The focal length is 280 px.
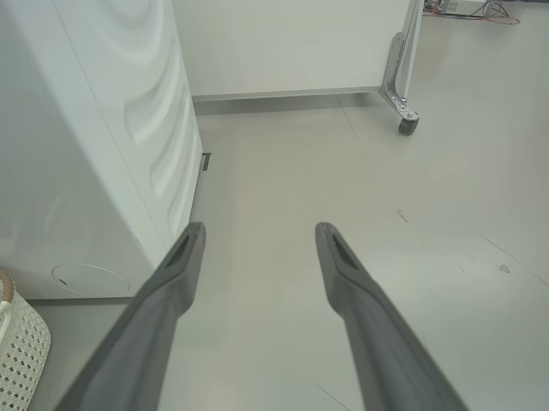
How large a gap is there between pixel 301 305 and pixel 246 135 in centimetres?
64.9

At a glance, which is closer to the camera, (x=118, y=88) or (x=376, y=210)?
(x=118, y=88)

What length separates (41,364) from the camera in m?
0.38

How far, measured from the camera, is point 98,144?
274mm

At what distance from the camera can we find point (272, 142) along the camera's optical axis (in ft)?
3.02

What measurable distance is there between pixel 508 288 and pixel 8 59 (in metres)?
0.74

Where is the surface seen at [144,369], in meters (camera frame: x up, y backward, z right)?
(-0.036, -0.056, -0.029)

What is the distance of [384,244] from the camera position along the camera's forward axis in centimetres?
60.1

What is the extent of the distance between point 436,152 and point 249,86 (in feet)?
2.04

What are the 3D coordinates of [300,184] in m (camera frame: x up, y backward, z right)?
(0.056, -0.758, 0.065)

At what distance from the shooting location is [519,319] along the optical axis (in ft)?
1.55

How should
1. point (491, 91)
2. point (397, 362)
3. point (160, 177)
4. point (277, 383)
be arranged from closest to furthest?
point (397, 362) → point (277, 383) → point (160, 177) → point (491, 91)

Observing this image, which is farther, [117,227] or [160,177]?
[160,177]

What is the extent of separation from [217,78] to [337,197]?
1.928ft

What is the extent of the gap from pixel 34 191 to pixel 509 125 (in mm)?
1250

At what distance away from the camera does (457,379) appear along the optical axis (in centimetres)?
40.2

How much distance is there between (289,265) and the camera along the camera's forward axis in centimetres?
55.8

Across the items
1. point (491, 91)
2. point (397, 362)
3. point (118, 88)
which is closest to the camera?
point (397, 362)

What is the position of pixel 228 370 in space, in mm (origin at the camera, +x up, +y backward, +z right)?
(-256, -409, -72)

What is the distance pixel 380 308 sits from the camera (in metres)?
0.08

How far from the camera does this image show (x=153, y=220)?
0.41 metres

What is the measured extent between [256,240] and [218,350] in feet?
0.80

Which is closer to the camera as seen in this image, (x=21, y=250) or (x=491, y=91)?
(x=21, y=250)
